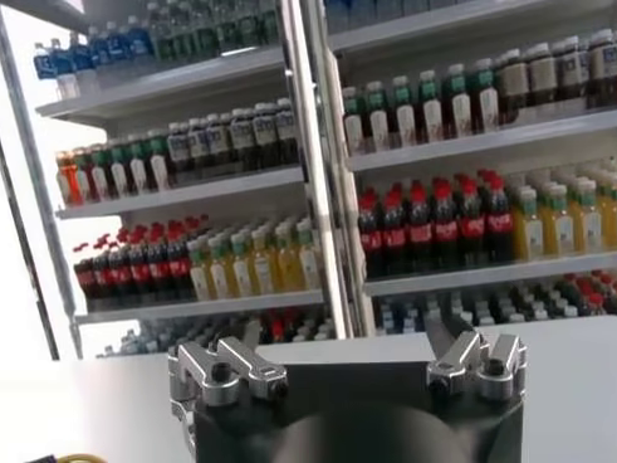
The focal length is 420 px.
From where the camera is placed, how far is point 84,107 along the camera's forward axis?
141.9 cm

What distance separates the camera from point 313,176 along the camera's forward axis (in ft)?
3.532

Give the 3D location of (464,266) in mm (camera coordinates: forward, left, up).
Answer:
(1134, -434, -96)

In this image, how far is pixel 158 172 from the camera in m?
1.350

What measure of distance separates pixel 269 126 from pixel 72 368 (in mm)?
798

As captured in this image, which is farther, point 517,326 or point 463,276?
point 463,276

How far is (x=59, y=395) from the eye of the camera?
0.674 meters

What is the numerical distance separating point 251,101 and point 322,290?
2.482 ft

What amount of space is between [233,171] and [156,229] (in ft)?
1.357

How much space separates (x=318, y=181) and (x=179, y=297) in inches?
24.90

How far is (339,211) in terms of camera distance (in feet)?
3.799

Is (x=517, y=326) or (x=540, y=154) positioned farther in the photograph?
(x=540, y=154)

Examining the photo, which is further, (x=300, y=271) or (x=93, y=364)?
(x=300, y=271)

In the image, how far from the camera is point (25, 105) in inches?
82.55

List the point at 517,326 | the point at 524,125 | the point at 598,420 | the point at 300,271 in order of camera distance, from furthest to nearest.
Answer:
the point at 300,271, the point at 524,125, the point at 517,326, the point at 598,420

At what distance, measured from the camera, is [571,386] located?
437mm

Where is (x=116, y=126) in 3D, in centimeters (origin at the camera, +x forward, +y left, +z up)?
(173.2, 77.5, 42.4)

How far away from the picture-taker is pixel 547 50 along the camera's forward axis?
103.5 cm

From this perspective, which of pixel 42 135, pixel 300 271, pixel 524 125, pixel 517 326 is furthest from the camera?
pixel 42 135

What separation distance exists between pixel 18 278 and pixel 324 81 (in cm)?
206.8

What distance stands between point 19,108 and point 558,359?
2434 mm

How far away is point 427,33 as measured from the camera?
3.790ft

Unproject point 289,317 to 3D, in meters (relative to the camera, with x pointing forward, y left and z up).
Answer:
(1.389, 0.061, -0.286)
